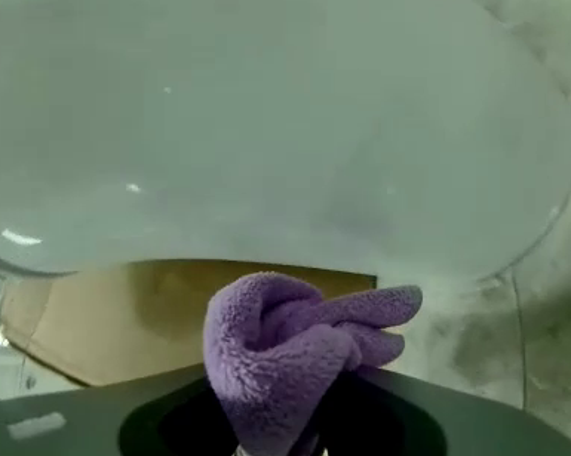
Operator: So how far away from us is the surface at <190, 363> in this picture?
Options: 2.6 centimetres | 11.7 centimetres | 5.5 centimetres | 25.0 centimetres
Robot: 25.0 centimetres
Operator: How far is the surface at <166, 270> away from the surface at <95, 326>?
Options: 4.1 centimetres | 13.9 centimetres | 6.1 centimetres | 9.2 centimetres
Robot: 13.9 centimetres
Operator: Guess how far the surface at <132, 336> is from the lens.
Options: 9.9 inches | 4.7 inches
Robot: 9.9 inches
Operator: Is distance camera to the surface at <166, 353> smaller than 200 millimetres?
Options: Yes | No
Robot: No
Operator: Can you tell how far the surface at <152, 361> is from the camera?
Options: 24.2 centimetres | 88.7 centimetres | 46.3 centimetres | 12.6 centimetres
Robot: 24.2 centimetres
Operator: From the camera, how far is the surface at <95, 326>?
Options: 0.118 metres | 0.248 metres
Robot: 0.248 metres
